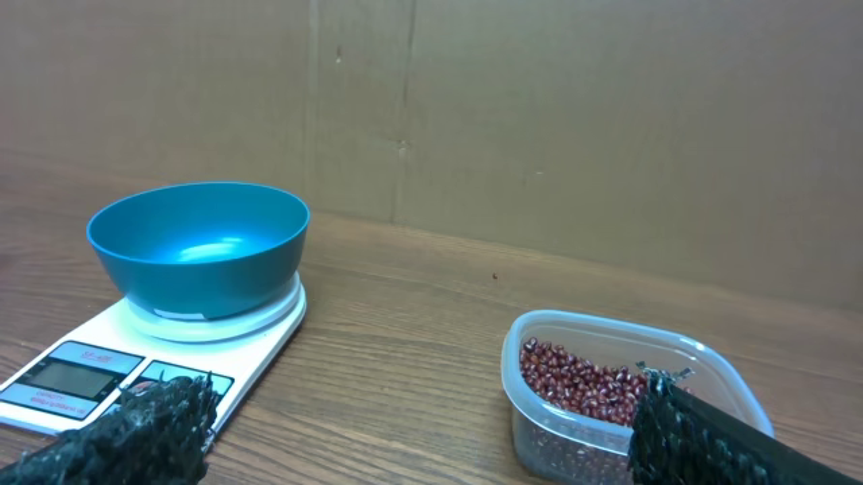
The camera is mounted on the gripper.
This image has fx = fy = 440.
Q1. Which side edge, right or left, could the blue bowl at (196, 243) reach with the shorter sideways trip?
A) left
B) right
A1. A

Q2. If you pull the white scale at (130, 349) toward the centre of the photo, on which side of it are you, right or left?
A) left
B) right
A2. B

